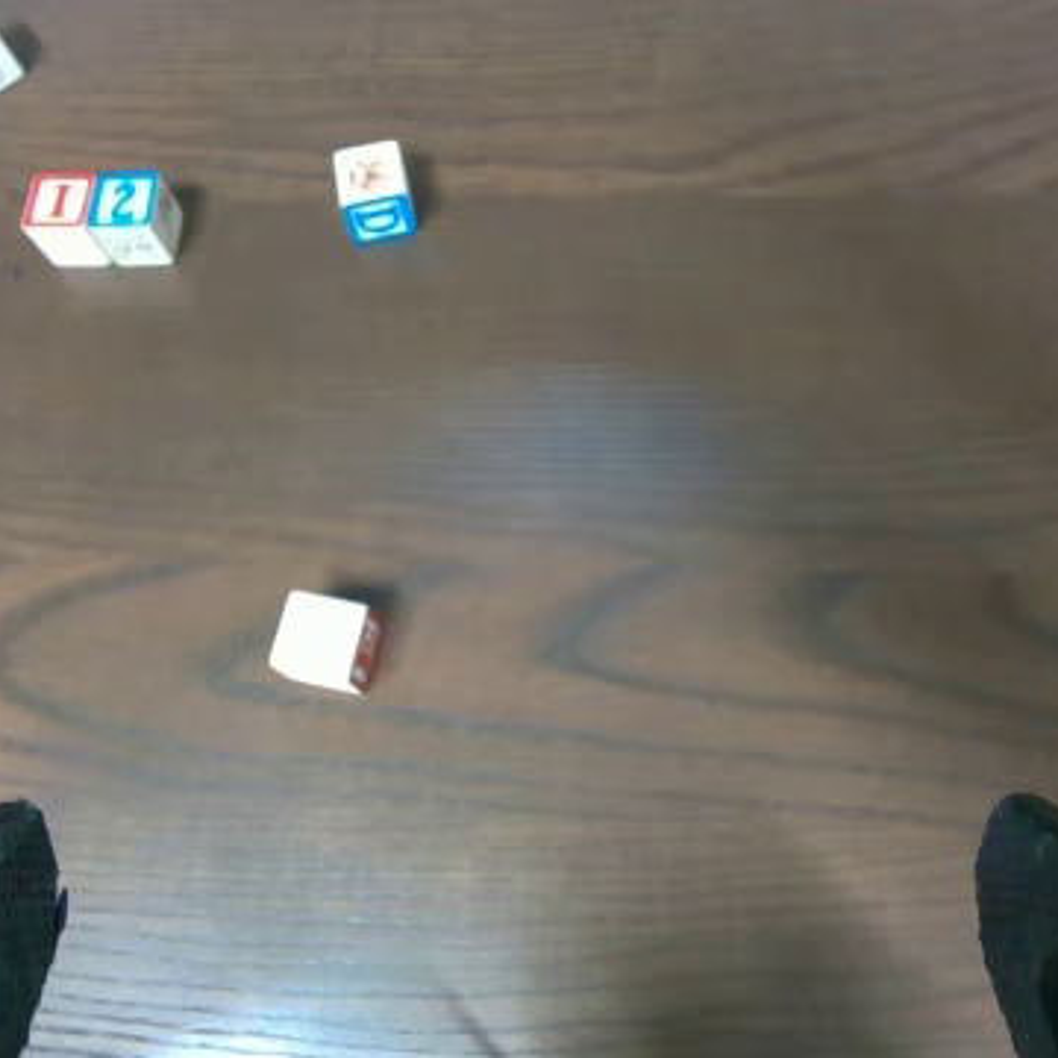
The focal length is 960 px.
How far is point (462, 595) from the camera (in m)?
0.38
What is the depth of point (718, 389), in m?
0.41
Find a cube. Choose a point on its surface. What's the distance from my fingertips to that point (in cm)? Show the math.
Where the fingertips would meet: at (500, 875), depth ≈ 9.5 cm
Cube: at (324, 650), depth ≈ 35.2 cm
Forward = object depth - fingertip depth = 35.2 - 9.5 = 25.7 cm
Right of the fingertips ≈ -6.5 cm
Down from the fingertips ≈ 1.2 cm
Straight-line distance = sqrt(forward^2 + right^2 + down^2) = sqrt(25.7^2 + (-6.5)^2 + 1.2^2) = 26.5 cm
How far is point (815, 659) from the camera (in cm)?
36.5
